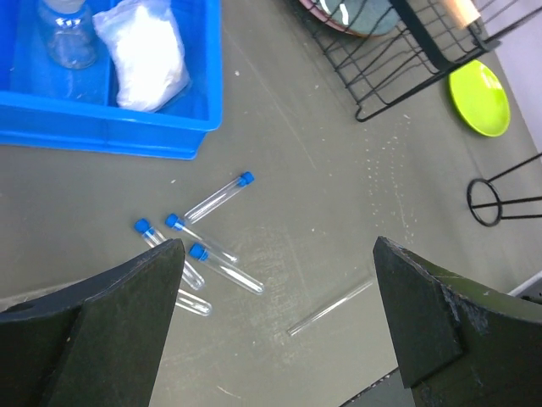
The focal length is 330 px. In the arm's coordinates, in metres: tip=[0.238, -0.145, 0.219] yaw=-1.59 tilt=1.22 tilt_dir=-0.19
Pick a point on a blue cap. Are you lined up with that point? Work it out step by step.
Blue cap: at (198, 252)
Spot straight below the gripper: (194, 280)
Offset right in the image ~ 0.000 m
Offset up in the image ~ 0.027 m
Image right, in the arm's axes = (cos(yaw), sin(yaw)) = (cos(-1.59), sin(-1.59)) = (-0.019, -1.000)
Image up, in the arm's axes = (-sin(yaw), cos(yaw)) = (1.000, -0.019)
Move = offset right * image right + offset up * image up = 0.000 * (-0.019, -1.000) + 0.027 * (1.000, -0.019) = (0.027, -0.001) m
Goal = tip + move = (0.238, -0.145) + (0.027, -0.001) = (0.265, -0.146) m
Distance to move = sqrt(0.027**2 + (-0.001)**2) = 0.027 m
Lined up (within 0.02 m)? 0.027 >= 0.02, so no
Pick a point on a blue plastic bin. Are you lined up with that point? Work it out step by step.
Blue plastic bin: at (55, 106)
Spot straight below the gripper: (194, 280)
Offset right in the image ~ -0.123 m
Offset up in the image ~ 0.109 m
Image right, in the arm's axes = (cos(yaw), sin(yaw)) = (cos(-1.59), sin(-1.59)) = (-0.019, -1.000)
Image up, in the arm's axes = (-sin(yaw), cos(yaw)) = (1.000, -0.019)
Move = offset right * image right + offset up * image up = -0.123 * (-0.019, -1.000) + 0.109 * (1.000, -0.019) = (0.111, 0.121) m
Goal = tip + move = (0.238, -0.145) + (0.111, 0.121) = (0.349, -0.024) m
Distance to move = sqrt(0.111**2 + 0.121**2) = 0.164 m
Lined up (within 0.02 m)? 0.164 >= 0.02, so no
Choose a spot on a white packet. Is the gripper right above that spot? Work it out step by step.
White packet: at (138, 30)
Spot straight below the gripper: (194, 280)
Offset right in the image ~ -0.080 m
Offset up in the image ~ 0.200 m
Image right, in the arm's axes = (cos(yaw), sin(yaw)) = (cos(-1.59), sin(-1.59)) = (-0.019, -1.000)
Image up, in the arm's axes = (-sin(yaw), cos(yaw)) = (1.000, -0.019)
Move = offset right * image right + offset up * image up = -0.080 * (-0.019, -1.000) + 0.200 * (1.000, -0.019) = (0.202, 0.076) m
Goal = tip + move = (0.238, -0.145) + (0.202, 0.076) = (0.440, -0.069) m
Distance to move = sqrt(0.202**2 + 0.076**2) = 0.216 m
Lined up (within 0.02 m)? 0.216 >= 0.02, so no
